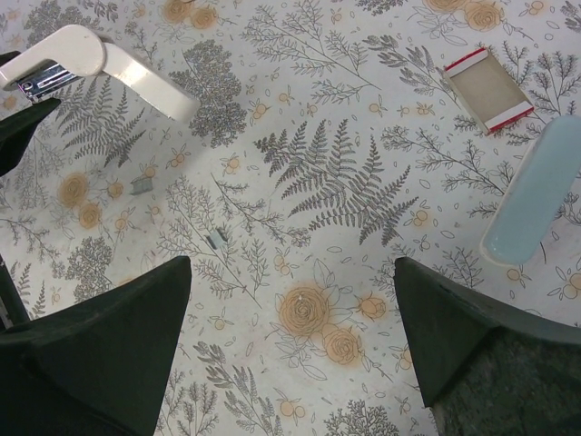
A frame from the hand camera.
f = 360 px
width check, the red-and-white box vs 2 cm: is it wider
yes

